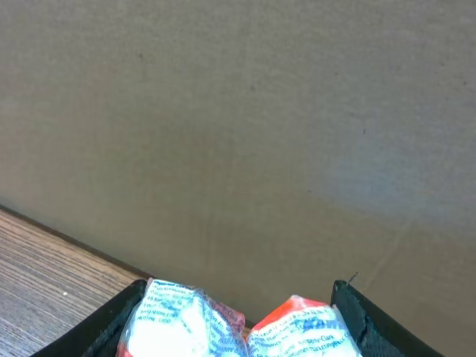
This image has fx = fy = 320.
1. Do I correct left or right to get aligned with the small crinkly packet at pixel (301, 331)?
Easy: right.
